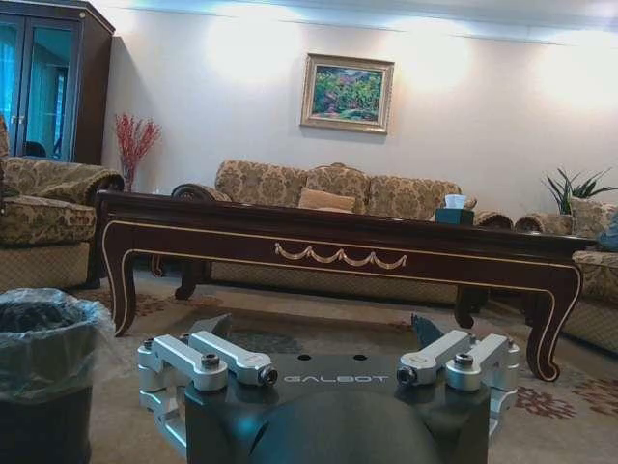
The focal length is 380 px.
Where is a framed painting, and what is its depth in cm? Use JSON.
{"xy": [349, 91], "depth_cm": 341.3}
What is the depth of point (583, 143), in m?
3.35
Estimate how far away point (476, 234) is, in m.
1.27
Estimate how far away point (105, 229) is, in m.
1.31
